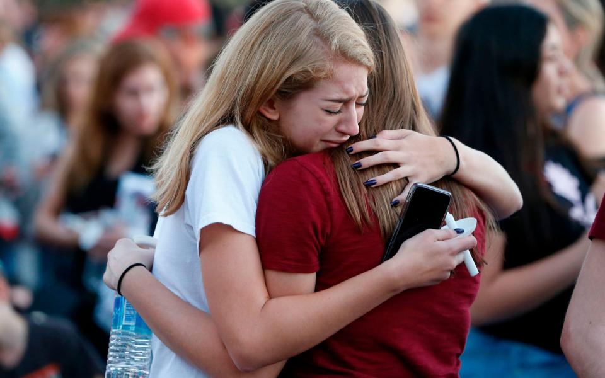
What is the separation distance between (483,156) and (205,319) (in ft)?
3.09

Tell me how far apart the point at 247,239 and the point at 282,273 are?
105mm

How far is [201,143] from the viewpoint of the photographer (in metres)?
3.61

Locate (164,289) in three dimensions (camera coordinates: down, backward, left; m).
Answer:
(0.24, -3.72, 0.33)

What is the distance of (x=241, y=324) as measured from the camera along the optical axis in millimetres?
3361

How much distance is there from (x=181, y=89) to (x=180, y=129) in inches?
263

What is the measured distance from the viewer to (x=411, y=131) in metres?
3.88

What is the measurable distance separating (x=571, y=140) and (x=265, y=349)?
3.42 metres

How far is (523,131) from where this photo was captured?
5719 millimetres

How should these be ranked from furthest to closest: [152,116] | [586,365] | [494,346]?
[152,116] → [494,346] → [586,365]

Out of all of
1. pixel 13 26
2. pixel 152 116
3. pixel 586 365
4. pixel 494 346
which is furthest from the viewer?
pixel 13 26

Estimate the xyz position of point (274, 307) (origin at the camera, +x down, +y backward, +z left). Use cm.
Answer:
(25, -335, 6)

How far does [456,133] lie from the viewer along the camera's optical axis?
5898 millimetres

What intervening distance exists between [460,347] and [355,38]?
0.80 metres

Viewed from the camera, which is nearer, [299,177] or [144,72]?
[299,177]

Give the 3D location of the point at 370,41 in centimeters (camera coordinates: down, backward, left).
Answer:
(-36, -384, -17)

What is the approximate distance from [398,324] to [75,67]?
897cm

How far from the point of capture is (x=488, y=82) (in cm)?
588

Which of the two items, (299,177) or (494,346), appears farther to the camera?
(494,346)

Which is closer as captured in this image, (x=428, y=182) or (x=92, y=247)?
(x=428, y=182)

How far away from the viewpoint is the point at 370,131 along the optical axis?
3.85 metres

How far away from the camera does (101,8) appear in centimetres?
2009

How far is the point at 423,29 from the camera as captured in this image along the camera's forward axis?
1009 centimetres
